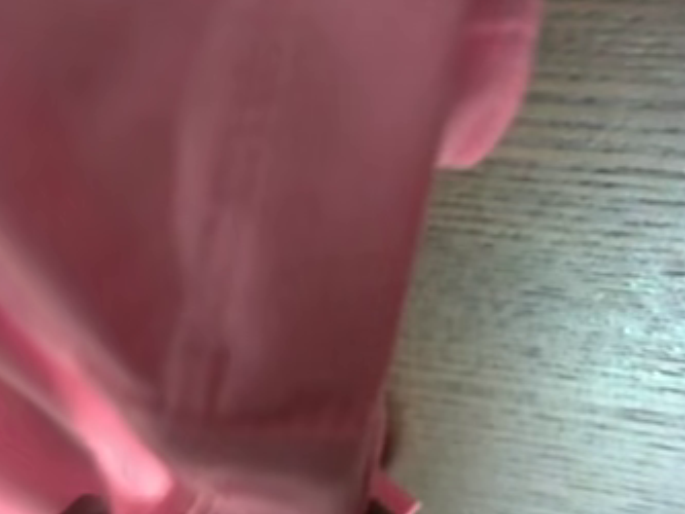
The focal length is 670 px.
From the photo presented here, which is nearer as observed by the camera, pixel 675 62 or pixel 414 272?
pixel 675 62

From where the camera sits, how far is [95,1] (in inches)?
3.28

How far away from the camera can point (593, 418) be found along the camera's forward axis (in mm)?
123

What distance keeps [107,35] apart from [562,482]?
11.1 cm

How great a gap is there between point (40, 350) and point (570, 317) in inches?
3.47

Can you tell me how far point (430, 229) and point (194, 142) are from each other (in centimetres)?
3.9

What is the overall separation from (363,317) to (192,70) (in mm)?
46

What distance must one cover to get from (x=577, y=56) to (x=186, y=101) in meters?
0.05

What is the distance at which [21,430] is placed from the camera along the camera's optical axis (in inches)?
4.77

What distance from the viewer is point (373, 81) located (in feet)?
0.29

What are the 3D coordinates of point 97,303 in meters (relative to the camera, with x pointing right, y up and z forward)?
(-0.039, -0.007, 0.103)

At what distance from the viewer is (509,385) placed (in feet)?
0.40

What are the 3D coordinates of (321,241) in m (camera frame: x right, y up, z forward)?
(-0.003, 0.002, 0.099)

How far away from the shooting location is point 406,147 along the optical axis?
0.09 metres

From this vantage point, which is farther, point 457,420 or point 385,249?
point 457,420

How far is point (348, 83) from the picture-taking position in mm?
88

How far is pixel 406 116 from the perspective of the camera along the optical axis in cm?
9.1

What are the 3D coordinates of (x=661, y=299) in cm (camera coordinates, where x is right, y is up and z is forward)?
(4.7, -0.6, 10.8)

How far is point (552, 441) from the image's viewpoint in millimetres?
127

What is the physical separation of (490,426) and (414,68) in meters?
0.07

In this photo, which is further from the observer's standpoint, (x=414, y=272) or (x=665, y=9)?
(x=414, y=272)
